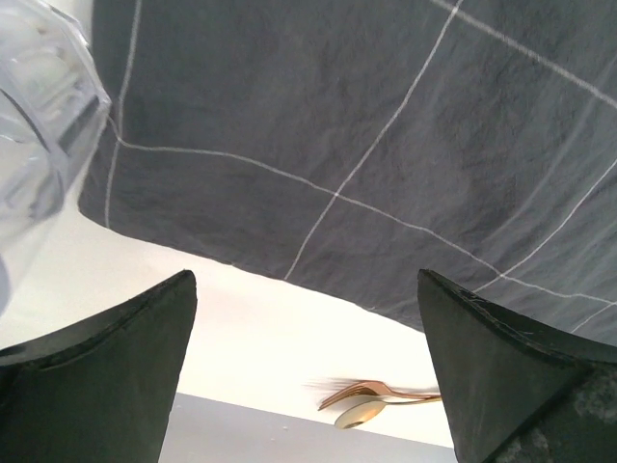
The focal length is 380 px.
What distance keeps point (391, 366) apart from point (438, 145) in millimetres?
196

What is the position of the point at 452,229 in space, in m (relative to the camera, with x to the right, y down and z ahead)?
(0.072, -0.002, 0.190)

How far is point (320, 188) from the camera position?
176 mm

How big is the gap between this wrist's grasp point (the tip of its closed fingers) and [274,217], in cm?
5.0

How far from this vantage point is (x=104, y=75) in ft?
0.458

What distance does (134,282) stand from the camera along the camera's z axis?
22.6 centimetres

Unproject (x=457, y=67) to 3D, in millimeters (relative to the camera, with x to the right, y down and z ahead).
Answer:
(54, -61, 138)

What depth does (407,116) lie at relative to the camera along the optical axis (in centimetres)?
15.1

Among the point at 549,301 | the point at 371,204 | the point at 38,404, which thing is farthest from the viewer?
the point at 549,301

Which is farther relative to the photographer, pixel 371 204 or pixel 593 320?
pixel 593 320

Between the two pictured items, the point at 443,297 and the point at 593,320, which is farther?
the point at 593,320

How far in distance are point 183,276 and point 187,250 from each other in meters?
0.073

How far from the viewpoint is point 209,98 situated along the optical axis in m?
0.146

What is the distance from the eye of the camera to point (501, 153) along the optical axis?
0.161 meters

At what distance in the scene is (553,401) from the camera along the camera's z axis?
67 mm

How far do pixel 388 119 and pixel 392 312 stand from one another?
0.133 meters

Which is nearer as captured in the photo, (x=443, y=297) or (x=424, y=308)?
(x=443, y=297)

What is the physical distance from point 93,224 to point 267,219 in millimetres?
92

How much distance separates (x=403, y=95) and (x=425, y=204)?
2.21 inches

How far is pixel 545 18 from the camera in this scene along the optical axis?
127 mm

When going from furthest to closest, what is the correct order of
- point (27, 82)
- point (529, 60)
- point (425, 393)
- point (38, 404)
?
point (425, 393), point (529, 60), point (27, 82), point (38, 404)

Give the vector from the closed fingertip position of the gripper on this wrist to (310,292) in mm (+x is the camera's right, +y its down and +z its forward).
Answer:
(2, 19, 82)

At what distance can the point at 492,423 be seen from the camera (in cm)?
8.9

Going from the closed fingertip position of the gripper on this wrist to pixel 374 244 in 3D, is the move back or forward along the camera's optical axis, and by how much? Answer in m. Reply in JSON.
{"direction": "forward", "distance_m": 0.051}

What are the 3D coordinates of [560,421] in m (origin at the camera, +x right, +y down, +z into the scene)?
(0.044, 0.033, 0.065)

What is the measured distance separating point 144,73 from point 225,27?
0.036m

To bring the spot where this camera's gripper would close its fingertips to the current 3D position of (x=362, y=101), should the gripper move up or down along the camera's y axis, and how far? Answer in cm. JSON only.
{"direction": "up", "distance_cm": 7.0}
